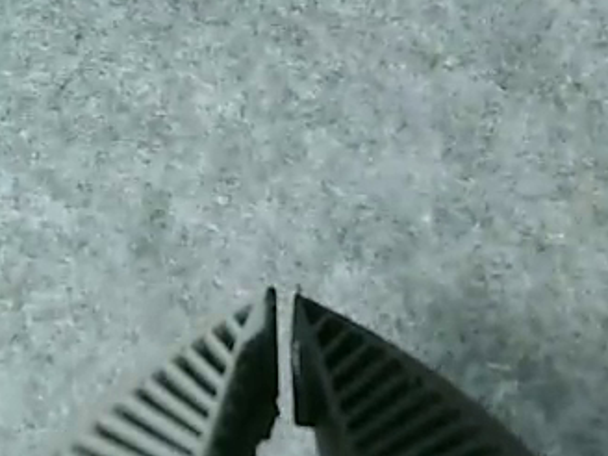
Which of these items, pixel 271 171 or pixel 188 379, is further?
pixel 271 171

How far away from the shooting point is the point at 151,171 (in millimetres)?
170

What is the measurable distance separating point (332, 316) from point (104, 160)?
2.76 inches

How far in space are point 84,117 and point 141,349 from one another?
0.05m

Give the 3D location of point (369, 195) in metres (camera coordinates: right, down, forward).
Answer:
(0.013, -0.006, 0.167)

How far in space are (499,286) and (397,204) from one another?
25mm

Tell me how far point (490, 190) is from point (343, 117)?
33 millimetres

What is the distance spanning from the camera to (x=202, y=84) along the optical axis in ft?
0.57

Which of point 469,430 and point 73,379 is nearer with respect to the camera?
point 469,430

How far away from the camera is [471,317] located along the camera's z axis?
163 mm

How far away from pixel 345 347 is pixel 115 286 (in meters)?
0.07

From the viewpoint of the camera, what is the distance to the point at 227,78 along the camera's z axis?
173mm

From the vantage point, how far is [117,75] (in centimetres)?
17.4

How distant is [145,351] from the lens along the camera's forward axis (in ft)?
0.54

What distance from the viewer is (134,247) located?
0.17m

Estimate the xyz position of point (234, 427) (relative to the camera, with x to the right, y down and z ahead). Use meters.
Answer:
(-0.008, 0.024, 0.105)

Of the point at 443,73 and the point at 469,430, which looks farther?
the point at 443,73

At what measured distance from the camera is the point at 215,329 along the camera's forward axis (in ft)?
0.40

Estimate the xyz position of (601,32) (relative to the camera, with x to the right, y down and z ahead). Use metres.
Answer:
(0.062, -0.041, 0.173)

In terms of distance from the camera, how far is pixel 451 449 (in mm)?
95

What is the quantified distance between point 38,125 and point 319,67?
0.06 meters
